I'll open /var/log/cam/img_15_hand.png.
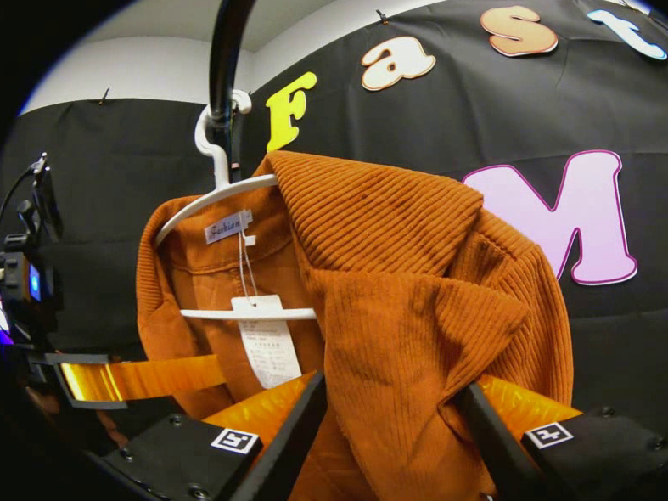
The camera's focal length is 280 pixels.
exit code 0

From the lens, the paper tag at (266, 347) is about 190 mm away.
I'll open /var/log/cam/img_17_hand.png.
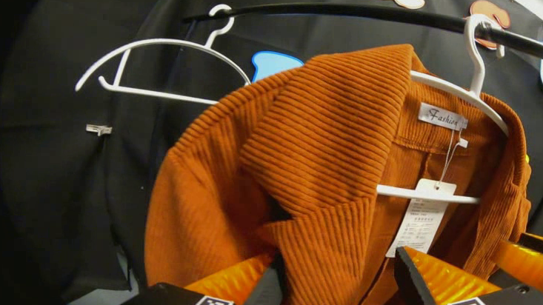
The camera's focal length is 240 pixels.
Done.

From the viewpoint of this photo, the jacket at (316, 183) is 112 mm away.
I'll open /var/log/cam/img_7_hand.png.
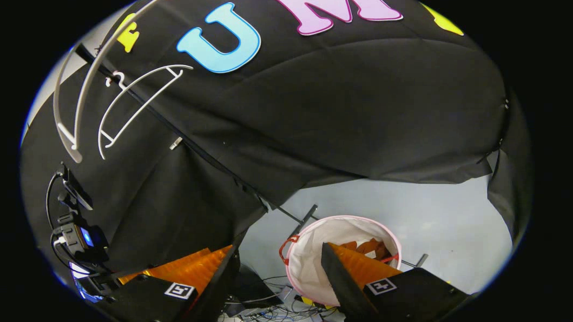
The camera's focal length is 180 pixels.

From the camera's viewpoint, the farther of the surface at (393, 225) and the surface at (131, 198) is the surface at (393, 225).
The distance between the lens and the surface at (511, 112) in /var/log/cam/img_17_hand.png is 124 mm.
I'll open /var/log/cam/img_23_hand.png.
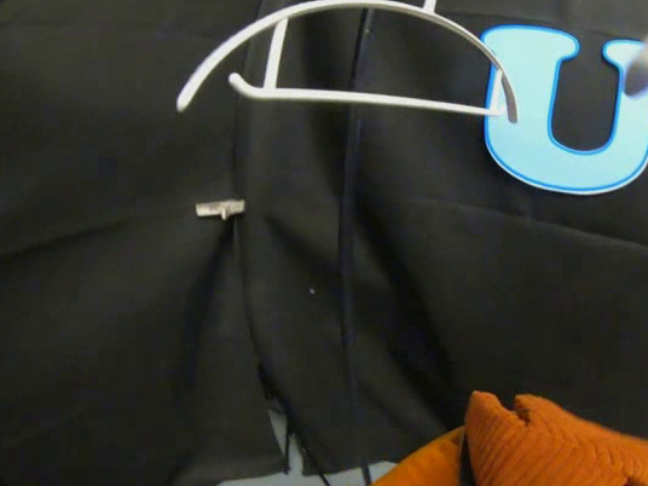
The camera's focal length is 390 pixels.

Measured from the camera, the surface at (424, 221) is 668 mm away.
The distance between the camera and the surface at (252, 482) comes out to 994 mm.
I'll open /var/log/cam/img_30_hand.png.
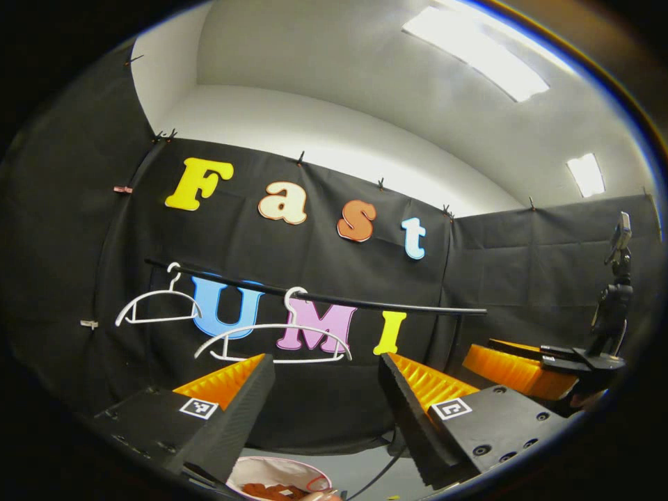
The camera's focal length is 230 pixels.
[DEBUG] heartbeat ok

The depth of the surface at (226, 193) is 947 mm.
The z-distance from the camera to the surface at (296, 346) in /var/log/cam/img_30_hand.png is 882 mm.
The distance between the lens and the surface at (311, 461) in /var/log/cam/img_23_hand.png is 1006 mm.
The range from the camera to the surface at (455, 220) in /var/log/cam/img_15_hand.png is 111 mm.
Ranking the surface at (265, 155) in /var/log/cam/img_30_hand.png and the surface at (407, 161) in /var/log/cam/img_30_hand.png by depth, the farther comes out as the surface at (407, 161) in /var/log/cam/img_30_hand.png.
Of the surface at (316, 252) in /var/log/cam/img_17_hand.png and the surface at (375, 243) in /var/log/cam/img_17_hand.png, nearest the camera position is the surface at (316, 252) in /var/log/cam/img_17_hand.png.
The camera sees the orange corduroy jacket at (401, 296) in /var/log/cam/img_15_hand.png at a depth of 110 mm.
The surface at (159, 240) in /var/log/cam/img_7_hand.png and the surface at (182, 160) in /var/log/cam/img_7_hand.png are 609 mm apart.
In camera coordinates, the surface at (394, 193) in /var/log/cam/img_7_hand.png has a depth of 875 mm.
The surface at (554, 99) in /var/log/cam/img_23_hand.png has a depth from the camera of 477 mm.
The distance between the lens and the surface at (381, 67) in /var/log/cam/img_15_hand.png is 595 mm.
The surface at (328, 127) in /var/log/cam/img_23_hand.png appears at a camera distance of 739 mm.
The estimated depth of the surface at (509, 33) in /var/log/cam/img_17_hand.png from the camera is 96 mm.
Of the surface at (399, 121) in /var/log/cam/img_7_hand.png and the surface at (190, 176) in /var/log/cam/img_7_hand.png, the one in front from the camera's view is the surface at (399, 121) in /var/log/cam/img_7_hand.png.
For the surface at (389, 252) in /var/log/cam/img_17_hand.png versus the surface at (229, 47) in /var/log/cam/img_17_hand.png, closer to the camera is the surface at (389, 252) in /var/log/cam/img_17_hand.png.
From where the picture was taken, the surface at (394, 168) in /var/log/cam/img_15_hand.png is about 128 mm away.
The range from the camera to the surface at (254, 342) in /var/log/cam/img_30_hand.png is 828 mm.
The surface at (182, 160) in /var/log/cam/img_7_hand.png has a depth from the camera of 872 mm.
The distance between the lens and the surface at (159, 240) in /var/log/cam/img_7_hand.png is 752 mm.
